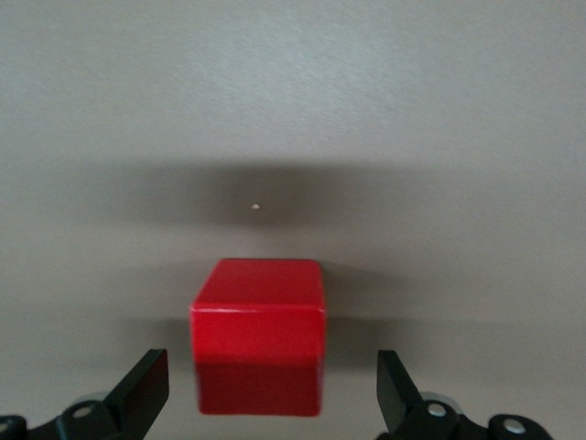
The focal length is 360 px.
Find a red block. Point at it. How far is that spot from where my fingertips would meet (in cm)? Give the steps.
Where the fingertips would meet: at (273, 358), depth ≈ 16.4 cm
Red block: at (259, 309), depth ≈ 12.8 cm
Forward = object depth - fingertip depth = 12.8 - 16.4 = -3.6 cm
Right of the fingertips ≈ -0.3 cm
Down from the fingertips ≈ -3.1 cm
Total distance = √(forward² + right² + down²) = √((-3.6)² + (-0.3)² + (-3.1)²) = 4.8 cm
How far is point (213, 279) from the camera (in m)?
0.15
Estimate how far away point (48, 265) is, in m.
0.17
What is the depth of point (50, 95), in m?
0.15
